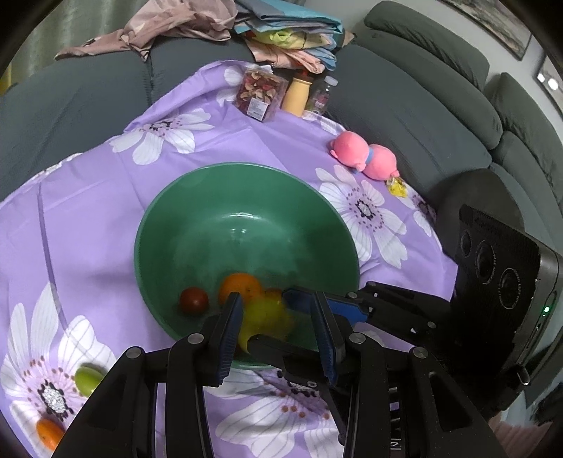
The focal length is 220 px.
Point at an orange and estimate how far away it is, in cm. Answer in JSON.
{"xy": [243, 283], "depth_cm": 19.5}
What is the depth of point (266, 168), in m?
0.234
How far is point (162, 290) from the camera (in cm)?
17.7
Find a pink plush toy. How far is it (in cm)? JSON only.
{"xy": [376, 161], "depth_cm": 45.4}
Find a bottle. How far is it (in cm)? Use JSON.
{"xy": [317, 102], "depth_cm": 54.8}
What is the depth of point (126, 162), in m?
0.274
